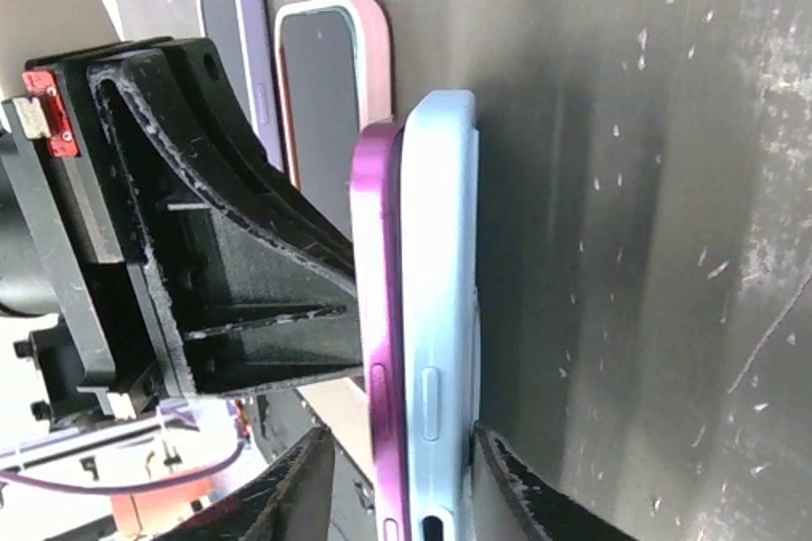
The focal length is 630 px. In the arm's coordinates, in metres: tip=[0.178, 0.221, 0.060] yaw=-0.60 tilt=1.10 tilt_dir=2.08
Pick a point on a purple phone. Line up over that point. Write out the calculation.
Purple phone: pixel (377, 152)
Spot straight below the gripper: (562, 388)
Gap right in the picture ≈ -0.004 m
Gap up in the picture ≈ 0.065 m
Picture right, in the arm's axes = (cos(yaw), sin(yaw)) = (cos(-0.60), sin(-0.60)) = (0.825, -0.565)
Picture up, in the arm's axes = (-sin(yaw), cos(yaw)) = (0.565, 0.825)
Move = gap right × picture right + gap up × picture up = -0.004 × (0.825, -0.565) + 0.065 × (0.565, 0.825) = (0.033, 0.056) m
Target = tip + move = (0.178, 0.221) + (0.033, 0.056) = (0.211, 0.277) m
Distance to move = √(0.033² + 0.056²) = 0.065 m
Lined up to begin with (within 0.02 m)? 0.065 ≥ 0.02, so no
